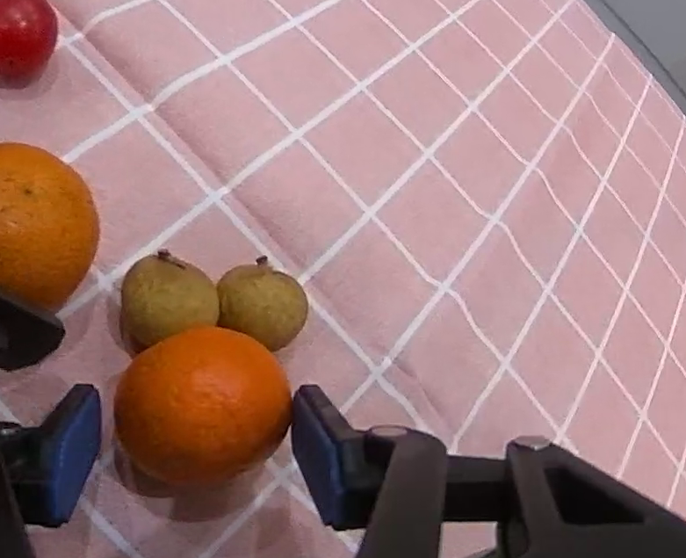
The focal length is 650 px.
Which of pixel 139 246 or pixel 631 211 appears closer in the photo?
pixel 139 246

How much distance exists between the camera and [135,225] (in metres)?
0.191

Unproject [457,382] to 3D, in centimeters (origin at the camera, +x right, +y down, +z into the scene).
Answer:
(4.1, 3.6, 22.6)

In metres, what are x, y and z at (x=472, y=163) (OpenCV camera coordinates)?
(0.057, -0.048, 0.274)

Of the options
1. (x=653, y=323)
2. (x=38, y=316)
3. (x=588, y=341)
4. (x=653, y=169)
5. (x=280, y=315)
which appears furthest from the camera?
(x=653, y=169)

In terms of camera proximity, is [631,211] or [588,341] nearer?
[588,341]

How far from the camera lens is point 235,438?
14.4cm

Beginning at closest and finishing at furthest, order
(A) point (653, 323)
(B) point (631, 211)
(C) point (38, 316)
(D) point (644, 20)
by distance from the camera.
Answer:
(C) point (38, 316)
(A) point (653, 323)
(B) point (631, 211)
(D) point (644, 20)

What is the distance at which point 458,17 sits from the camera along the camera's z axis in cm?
31.8

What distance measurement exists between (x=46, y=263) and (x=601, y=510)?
12.6 centimetres

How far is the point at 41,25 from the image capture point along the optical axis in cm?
17.9

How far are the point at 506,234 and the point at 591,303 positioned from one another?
5.4cm

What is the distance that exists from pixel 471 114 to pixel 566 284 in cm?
8.6

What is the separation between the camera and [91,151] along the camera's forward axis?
0.192 meters

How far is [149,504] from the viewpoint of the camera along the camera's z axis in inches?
6.41

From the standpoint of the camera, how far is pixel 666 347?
29.9cm

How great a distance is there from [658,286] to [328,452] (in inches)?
10.28

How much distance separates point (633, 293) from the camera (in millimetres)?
300

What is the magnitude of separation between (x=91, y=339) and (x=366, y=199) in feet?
0.368

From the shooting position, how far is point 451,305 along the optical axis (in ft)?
0.780

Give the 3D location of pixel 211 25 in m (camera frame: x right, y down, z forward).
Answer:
(-0.048, -0.097, 0.235)

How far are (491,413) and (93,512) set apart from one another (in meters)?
0.139

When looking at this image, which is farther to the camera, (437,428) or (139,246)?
(437,428)
